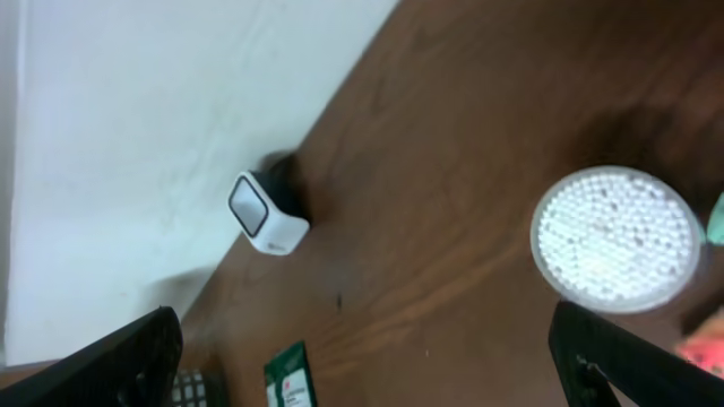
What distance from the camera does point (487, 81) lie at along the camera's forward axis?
0.360 metres

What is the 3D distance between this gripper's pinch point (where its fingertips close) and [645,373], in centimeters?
6.0

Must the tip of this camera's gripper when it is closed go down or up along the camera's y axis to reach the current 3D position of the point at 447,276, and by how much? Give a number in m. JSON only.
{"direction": "down", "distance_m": 0.041}

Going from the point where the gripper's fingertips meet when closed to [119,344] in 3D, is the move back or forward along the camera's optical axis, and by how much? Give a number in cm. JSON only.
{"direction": "back", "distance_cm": 2.2}

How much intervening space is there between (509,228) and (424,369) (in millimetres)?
173

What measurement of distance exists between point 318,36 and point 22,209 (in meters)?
0.508

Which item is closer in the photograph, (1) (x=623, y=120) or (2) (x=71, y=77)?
(1) (x=623, y=120)

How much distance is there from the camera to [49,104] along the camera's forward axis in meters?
0.431

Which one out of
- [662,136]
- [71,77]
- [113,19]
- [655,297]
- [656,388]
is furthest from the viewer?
[71,77]

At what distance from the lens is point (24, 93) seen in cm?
41.3

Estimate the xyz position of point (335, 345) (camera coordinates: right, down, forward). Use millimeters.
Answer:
(-31, 194, 495)

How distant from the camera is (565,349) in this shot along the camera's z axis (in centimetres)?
8.9

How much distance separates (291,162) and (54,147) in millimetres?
324

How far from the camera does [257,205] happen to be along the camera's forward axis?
21.89 inches

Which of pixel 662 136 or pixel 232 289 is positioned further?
pixel 232 289

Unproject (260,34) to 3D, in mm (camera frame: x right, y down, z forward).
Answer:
(-120, -206, 449)

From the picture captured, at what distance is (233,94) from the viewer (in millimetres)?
503

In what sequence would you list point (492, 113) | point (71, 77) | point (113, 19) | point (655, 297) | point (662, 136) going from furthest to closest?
point (71, 77), point (113, 19), point (492, 113), point (662, 136), point (655, 297)

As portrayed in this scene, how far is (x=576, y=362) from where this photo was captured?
0.084 m

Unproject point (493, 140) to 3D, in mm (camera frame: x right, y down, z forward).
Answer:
(129, -58, 349)

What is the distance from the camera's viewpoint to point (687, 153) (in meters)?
0.241

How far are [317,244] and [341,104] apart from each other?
211 mm

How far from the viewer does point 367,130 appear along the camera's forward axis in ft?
1.611

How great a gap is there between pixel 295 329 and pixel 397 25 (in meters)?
0.461

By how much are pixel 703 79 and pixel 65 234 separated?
2.702 ft

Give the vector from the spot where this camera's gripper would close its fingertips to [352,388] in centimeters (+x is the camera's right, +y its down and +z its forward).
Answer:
(-0.8, 20.1, 36.7)

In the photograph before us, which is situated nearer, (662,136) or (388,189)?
(662,136)
